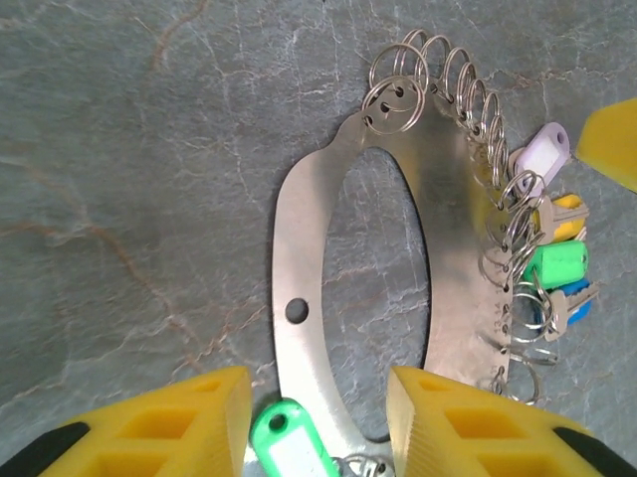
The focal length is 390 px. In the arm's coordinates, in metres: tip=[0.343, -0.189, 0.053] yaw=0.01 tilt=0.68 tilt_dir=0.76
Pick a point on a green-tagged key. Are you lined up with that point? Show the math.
Green-tagged key: at (289, 447)
Spot straight below the gripper: (256, 344)
Gap right in the picture ≈ 0.010 m
Gap up in the picture ≈ -0.036 m
Picture right, in the arm's axes = (cos(yaw), sin(yaw)) = (cos(0.01), sin(0.01)) = (1.000, 0.010)
Picture up, in the arm's axes = (-sin(yaw), cos(yaw)) = (-0.010, 1.000)
Move = gap right × picture right + gap up × picture up = 0.010 × (1.000, 0.010) + (-0.036) × (-0.010, 1.000) = (0.010, -0.036) m
New position = tip + move = (0.343, -0.189) + (0.010, -0.036) = (0.353, -0.225) m
Length of the move = √(0.010² + (-0.036)²) = 0.037 m
Lined up (within 0.02 m)? 0.037 ≥ 0.02, so no
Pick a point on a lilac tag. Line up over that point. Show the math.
Lilac tag: at (542, 154)
Spot straight below the gripper: (256, 344)
Gap right in the picture ≈ 0.152 m
Gap up in the picture ≈ 0.075 m
Picture right, in the arm's axes = (cos(yaw), sin(yaw)) = (cos(0.01), sin(0.01)) = (1.000, 0.010)
Picture up, in the arm's axes = (-sin(yaw), cos(yaw)) = (-0.010, 1.000)
Move = gap right × picture right + gap up × picture up = 0.152 × (1.000, 0.010) + 0.075 × (-0.010, 1.000) = (0.151, 0.077) m
New position = tip + move = (0.343, -0.189) + (0.151, 0.077) = (0.494, -0.112) m
Length of the move = √(0.151² + 0.077²) = 0.169 m
Lined up before the move (within 0.02 m)? 0.169 ≥ 0.02, so no
